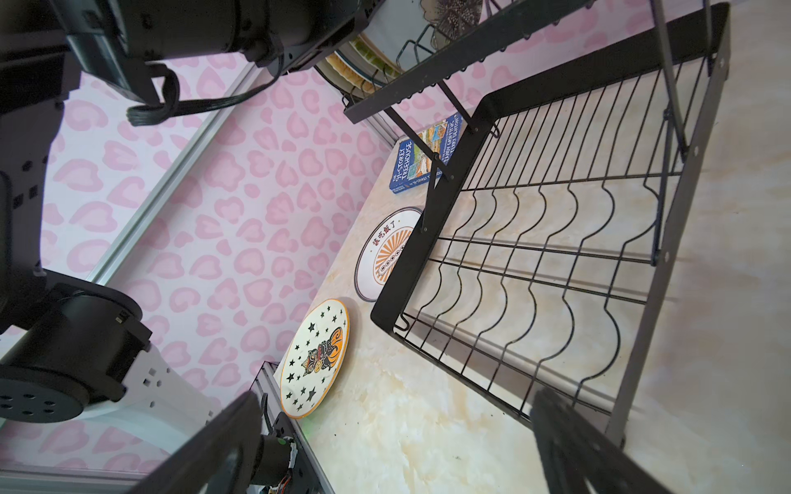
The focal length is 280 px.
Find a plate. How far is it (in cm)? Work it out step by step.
Position in the image: (383, 248)
Endpoints: (358, 295), (403, 207)
Span in the image = √((403 − 358)² + (295 − 207)²) = 99 px
Real span ≈ 19.8 cm
Distance = focal length × real span / span in the image = 280 × 19.8 / 99 = 56.0 cm
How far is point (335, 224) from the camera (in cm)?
84.3
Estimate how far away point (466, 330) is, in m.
0.362
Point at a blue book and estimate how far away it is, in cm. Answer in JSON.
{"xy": [441, 136], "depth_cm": 61.2}
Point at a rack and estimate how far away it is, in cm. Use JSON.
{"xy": [523, 295], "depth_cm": 32.7}
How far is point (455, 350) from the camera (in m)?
0.359
